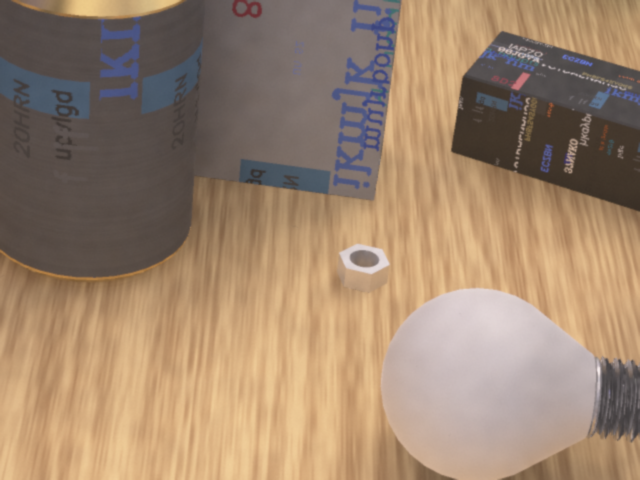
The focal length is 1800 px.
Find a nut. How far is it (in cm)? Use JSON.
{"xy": [363, 268], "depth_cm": 63.2}
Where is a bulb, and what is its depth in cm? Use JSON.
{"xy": [499, 387], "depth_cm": 52.2}
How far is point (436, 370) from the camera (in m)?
0.527
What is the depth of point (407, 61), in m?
0.776
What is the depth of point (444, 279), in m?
0.646
